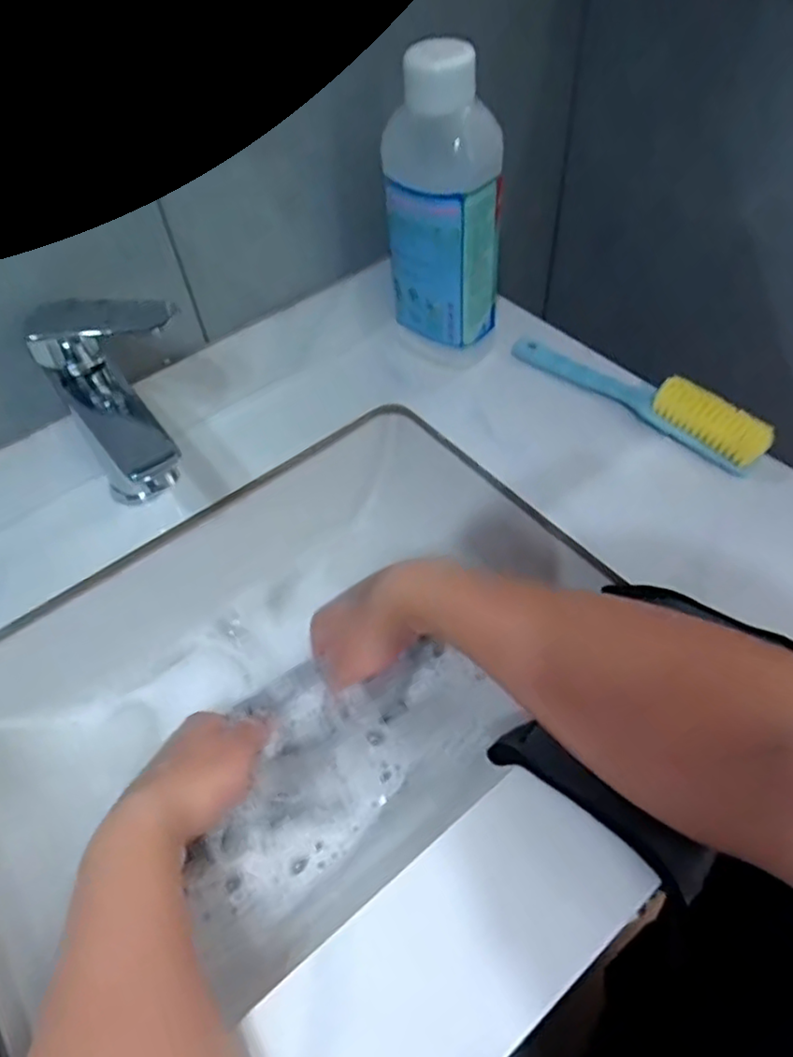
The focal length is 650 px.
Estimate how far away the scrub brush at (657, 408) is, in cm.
54.8
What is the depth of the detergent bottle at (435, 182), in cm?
53.2
